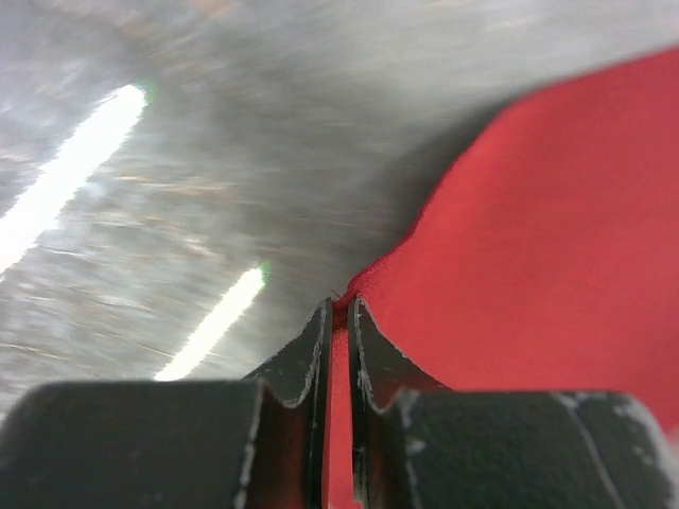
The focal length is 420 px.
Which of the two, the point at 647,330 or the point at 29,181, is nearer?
the point at 29,181

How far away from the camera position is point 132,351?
24.2cm

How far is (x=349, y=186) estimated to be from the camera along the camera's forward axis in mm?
266

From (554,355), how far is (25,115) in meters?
0.343

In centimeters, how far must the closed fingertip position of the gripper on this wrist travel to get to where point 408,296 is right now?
12.0

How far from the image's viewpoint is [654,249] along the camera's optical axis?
0.932 ft

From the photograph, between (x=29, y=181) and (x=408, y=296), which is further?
(x=408, y=296)

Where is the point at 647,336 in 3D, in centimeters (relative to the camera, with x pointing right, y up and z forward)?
(22.4, -6.0, 30.4)

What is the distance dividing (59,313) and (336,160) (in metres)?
0.177

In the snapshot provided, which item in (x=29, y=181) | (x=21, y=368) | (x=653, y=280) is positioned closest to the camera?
(x=29, y=181)

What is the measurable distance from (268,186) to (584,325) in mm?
237

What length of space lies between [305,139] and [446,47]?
111mm

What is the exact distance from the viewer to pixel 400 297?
0.854 ft

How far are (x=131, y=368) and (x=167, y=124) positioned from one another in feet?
0.469

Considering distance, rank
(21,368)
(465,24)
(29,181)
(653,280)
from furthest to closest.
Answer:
1. (653,280)
2. (465,24)
3. (21,368)
4. (29,181)

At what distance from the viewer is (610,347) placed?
30.1 centimetres

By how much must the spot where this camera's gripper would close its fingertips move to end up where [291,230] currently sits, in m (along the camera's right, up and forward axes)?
(-0.032, 0.035, 0.110)

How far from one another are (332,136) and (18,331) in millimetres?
202

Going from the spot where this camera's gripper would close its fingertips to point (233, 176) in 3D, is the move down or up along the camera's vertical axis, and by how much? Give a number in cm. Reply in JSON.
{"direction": "up", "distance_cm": 6.4}

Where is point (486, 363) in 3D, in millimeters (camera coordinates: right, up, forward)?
(98, -74, 286)

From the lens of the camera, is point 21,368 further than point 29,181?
Yes

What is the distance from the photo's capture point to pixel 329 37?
233 mm

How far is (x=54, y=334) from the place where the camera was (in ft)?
0.731

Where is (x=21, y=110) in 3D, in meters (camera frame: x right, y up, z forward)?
(-0.149, 0.067, 0.189)

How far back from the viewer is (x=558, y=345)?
29.2cm

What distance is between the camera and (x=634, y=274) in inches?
11.29

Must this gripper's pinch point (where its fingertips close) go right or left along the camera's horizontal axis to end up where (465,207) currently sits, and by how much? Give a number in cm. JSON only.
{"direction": "right", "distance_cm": 7.6}
